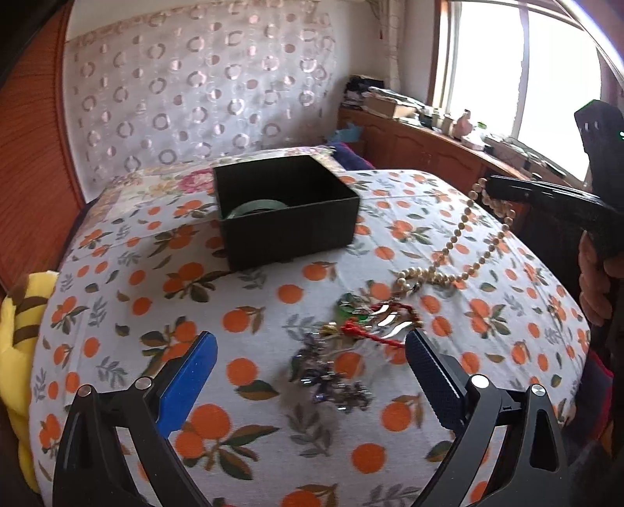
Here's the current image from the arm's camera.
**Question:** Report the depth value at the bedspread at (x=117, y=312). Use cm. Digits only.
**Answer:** 16.3

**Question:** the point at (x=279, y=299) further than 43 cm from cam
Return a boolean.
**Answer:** False

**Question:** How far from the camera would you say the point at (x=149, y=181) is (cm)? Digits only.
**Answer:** 96.5

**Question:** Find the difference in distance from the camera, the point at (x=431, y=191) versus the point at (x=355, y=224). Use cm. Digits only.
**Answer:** 15.1

